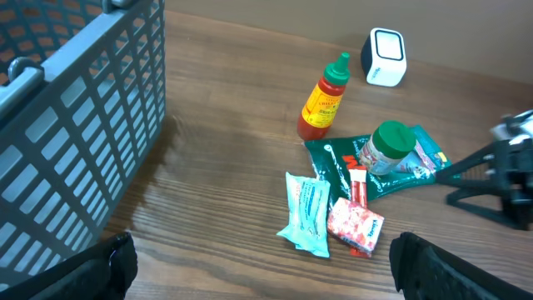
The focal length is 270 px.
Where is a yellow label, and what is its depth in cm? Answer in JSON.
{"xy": [321, 107], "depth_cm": 46.2}
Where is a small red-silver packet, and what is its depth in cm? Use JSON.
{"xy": [354, 223], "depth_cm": 40.4}
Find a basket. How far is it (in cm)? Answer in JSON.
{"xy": [82, 46], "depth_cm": 18.8}
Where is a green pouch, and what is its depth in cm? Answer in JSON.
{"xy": [334, 152], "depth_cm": 50.4}
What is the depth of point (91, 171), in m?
0.274
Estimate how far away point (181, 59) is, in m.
0.606
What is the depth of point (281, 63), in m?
0.661
